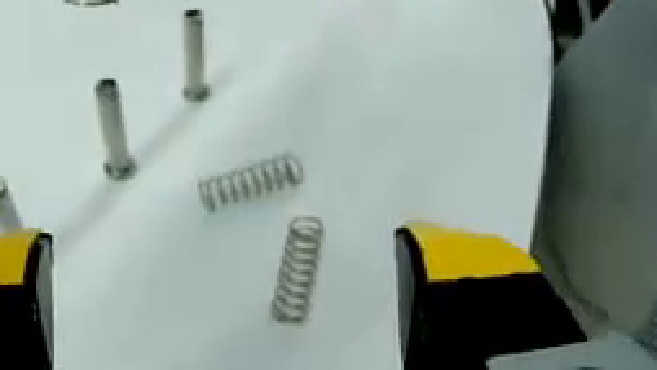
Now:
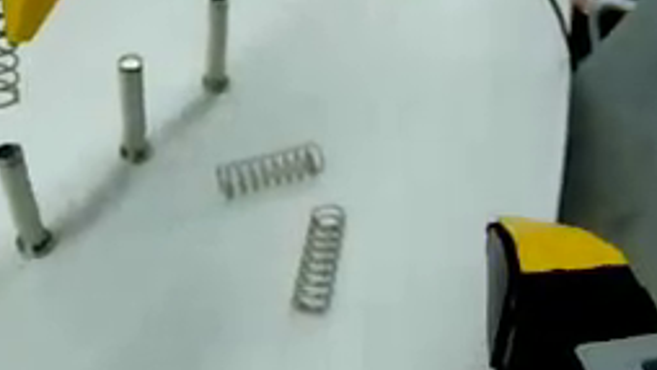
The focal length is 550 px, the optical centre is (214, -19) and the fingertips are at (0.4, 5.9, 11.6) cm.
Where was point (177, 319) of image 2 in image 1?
[162, 332]
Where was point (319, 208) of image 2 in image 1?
[297, 219]
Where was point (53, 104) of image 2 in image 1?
[37, 129]
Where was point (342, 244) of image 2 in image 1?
[319, 255]
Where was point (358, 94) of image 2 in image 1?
[338, 99]
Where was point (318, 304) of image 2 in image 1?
[296, 315]
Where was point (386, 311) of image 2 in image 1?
[362, 322]
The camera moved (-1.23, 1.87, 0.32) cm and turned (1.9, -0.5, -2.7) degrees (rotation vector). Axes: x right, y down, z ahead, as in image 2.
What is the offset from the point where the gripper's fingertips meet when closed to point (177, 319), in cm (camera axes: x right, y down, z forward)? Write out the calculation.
Same point in image 1: (162, 332)
Lens distortion: too large to triangulate
Depth ≈ 18.7 cm
Right of the camera ≈ -1.5 cm
Down from the camera ≈ 13.3 cm
Offset = (right, down, depth) - fingertips = (-1.5, 13.3, 18.7) - (0.4, 5.9, 11.6) = (-1.9, 7.4, 7.1) cm
Is that point where the fingertips would close? no
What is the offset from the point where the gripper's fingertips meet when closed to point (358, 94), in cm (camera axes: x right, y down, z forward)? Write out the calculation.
Same point in image 1: (338, 99)
Lens distortion: small
Corrected for the turn = (338, 99) rotated by (-1.9, 0.5, 2.7) degrees = (338, 124)
Disparity in y = 124 - 94 = 30 px
Pixels from centre = 124 - (-19) = 143 px
Depth = (focal length * move down - pixels from centre * move ahead) / disparity = (550 * 1.87 - 143 * 0.32) / 30 = (1028.5 - 45.76) / 30 = 982.74 / 30 = 32.8 cm
Right of the camera ≈ 8.9 cm
Down from the camera ≈ 7.0 cm
Offset = (right, down, depth) - fingertips = (8.9, 7.0, 32.8) - (0.4, 5.9, 11.6) = (8.5, 1.1, 21.2) cm
Is that point where the fingertips would close? no
